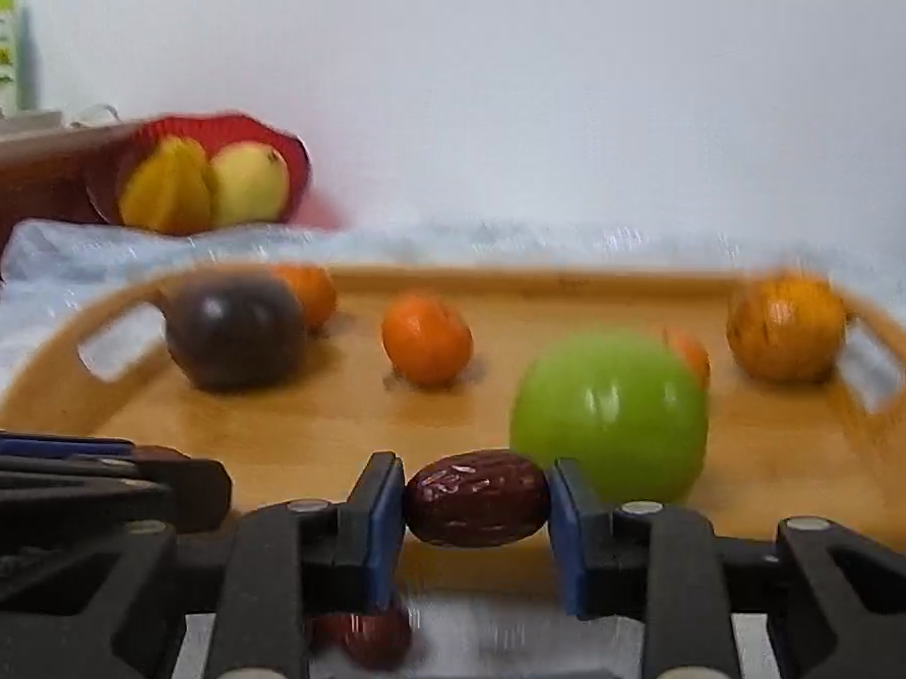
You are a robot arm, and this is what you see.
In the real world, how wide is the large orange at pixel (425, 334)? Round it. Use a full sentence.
The span of the large orange at pixel (425, 334) from edge to edge is 4 cm.

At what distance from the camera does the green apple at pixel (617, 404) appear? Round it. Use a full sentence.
From the viewpoint of this photo, the green apple at pixel (617, 404) is 19 cm away.

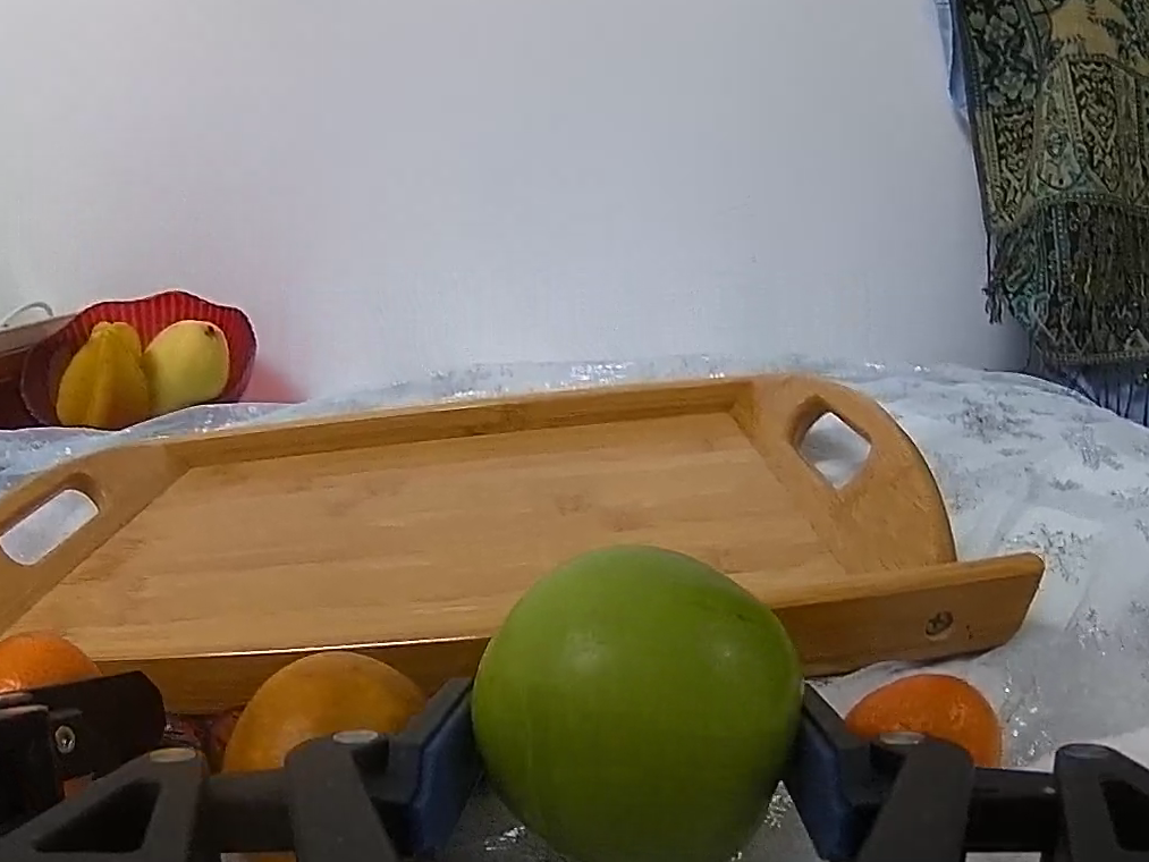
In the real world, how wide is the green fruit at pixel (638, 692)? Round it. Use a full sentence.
The span of the green fruit at pixel (638, 692) from edge to edge is 4 cm.

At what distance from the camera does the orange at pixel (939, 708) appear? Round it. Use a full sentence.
From the viewpoint of this photo, the orange at pixel (939, 708) is 15 cm away.

